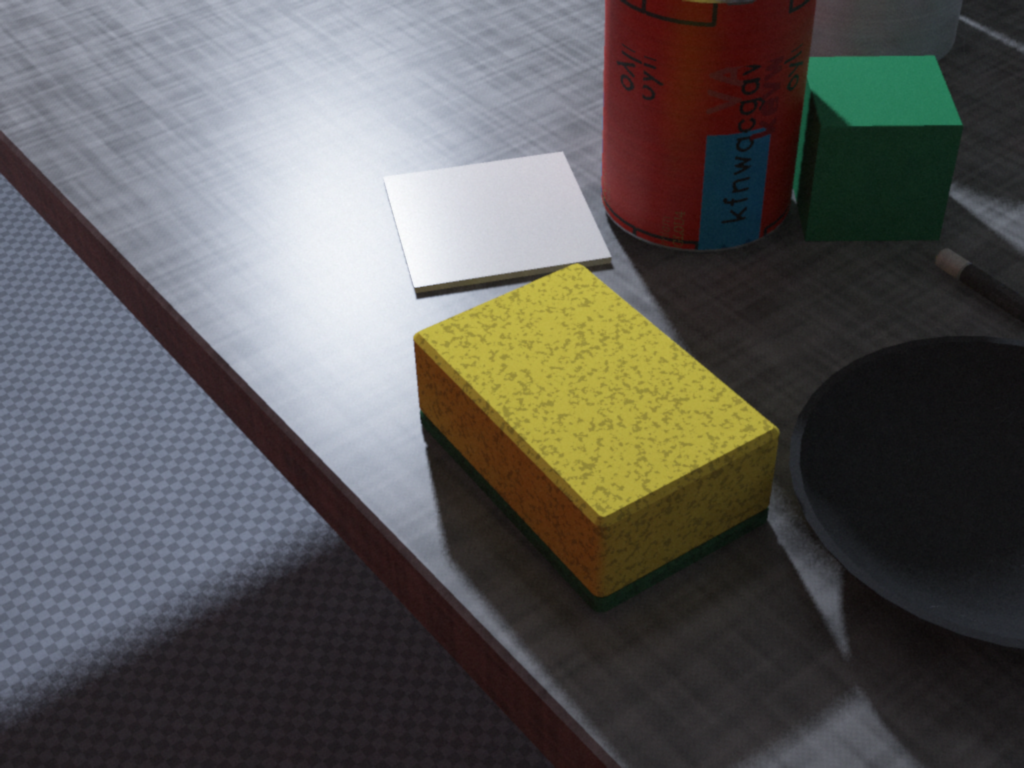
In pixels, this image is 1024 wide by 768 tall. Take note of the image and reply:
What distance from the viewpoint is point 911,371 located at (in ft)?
1.53

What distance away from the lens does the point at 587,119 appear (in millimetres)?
622

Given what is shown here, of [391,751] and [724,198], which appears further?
[391,751]

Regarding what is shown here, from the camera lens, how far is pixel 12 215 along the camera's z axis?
1.92 m

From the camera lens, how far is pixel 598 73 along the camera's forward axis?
2.135 feet

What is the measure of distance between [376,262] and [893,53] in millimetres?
256

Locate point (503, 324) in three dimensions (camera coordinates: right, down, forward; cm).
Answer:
(-0.3, -1.9, 45.7)

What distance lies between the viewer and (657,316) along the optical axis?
0.52 metres

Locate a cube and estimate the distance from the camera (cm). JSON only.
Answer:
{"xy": [875, 149], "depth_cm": 52.4}

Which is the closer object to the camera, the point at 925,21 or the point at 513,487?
the point at 513,487

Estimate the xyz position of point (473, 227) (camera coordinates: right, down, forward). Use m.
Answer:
(-0.015, -0.060, 0.559)

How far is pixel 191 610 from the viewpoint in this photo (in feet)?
4.63

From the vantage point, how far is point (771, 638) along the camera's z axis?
1.348ft

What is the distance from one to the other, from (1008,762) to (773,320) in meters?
0.19

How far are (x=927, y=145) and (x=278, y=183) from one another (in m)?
0.25

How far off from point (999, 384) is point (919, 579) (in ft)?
0.27

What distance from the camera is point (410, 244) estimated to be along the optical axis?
0.55 m
